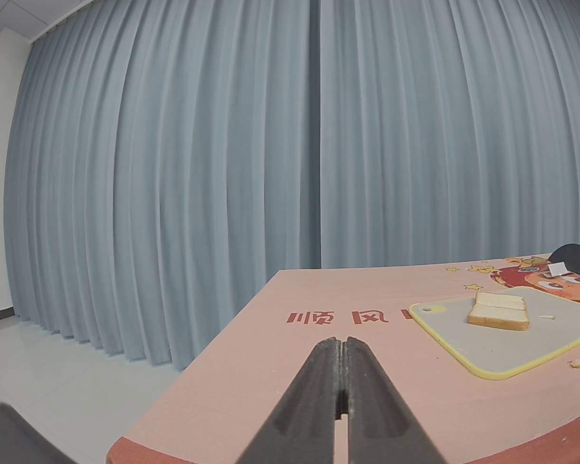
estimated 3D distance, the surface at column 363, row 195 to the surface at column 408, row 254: 358 mm
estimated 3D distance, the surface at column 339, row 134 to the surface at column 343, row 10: 789 mm
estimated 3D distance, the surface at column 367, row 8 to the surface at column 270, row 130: 934 mm
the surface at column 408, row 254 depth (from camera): 1082 mm
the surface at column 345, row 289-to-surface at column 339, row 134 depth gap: 634 mm
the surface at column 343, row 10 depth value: 1064 mm
